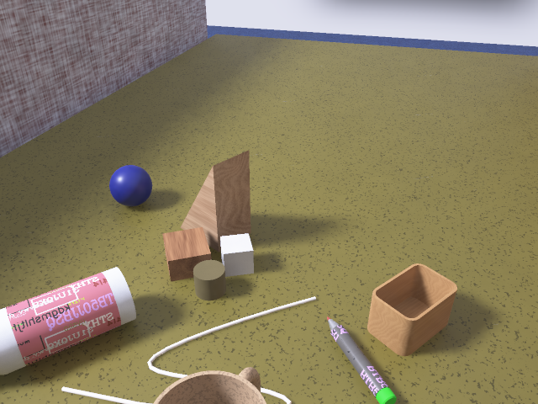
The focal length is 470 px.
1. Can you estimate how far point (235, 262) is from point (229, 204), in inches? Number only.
2.8
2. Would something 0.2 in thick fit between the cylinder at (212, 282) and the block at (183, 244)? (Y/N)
Y
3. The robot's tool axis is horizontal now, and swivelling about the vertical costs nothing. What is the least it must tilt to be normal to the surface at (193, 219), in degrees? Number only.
0
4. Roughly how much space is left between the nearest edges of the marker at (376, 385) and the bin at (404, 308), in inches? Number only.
1.0
